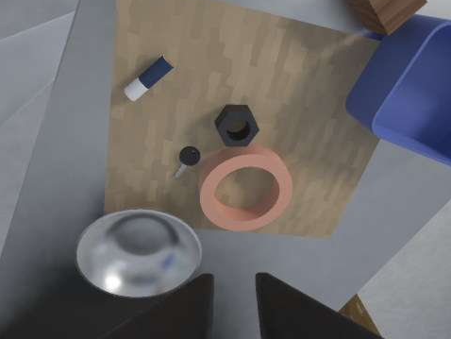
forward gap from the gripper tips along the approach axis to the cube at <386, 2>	20.8 cm
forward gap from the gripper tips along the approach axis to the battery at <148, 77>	21.8 cm
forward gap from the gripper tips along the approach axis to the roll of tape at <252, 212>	28.5 cm
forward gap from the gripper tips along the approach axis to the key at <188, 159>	26.0 cm
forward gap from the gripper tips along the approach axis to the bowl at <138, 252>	28.6 cm
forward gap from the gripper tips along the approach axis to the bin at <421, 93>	28.1 cm
